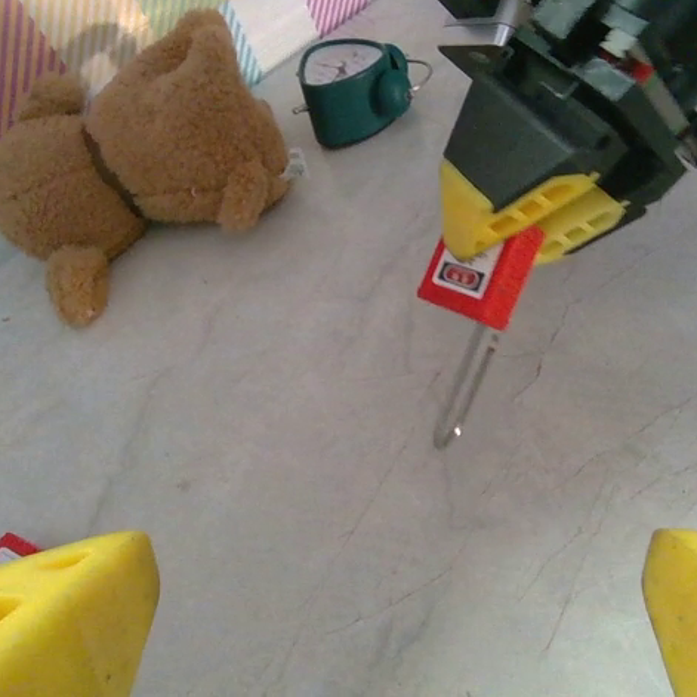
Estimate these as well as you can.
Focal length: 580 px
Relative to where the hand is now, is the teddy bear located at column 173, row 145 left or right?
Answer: Left
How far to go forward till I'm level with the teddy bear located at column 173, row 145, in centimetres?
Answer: Approx. 35 cm
